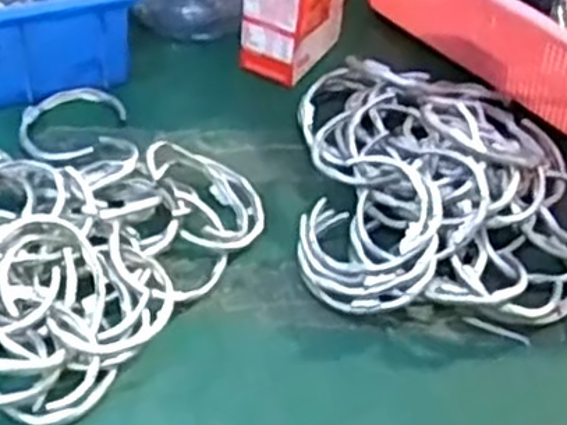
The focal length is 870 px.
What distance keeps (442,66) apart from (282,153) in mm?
137

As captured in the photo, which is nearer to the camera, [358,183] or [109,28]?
[358,183]

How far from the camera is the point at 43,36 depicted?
495 millimetres

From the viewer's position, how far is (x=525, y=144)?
1.629 ft

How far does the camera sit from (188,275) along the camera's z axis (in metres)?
0.444

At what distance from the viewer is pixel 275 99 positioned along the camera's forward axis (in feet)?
1.857

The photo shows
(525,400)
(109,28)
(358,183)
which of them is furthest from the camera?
(109,28)

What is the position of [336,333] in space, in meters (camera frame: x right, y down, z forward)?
(0.025, 0.059, 0.428)

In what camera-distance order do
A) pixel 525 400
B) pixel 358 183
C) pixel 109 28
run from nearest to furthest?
pixel 525 400 → pixel 358 183 → pixel 109 28

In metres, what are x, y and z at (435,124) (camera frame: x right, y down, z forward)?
(0.079, -0.046, 0.464)

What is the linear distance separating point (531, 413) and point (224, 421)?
0.141 meters

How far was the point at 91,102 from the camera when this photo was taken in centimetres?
52.0

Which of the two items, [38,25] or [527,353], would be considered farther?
[38,25]

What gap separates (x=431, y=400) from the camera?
41.0cm

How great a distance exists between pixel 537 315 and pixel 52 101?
0.298 metres

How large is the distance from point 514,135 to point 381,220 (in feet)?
0.305

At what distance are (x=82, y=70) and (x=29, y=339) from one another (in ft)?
0.651

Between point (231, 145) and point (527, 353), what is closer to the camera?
point (527, 353)

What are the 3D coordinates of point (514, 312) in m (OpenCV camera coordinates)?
(0.110, 0.048, 0.429)

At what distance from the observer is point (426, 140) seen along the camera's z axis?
478 mm

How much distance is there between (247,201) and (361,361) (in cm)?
11.0

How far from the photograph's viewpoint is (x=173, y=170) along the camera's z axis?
0.478m

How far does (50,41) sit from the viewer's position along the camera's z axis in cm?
49.8
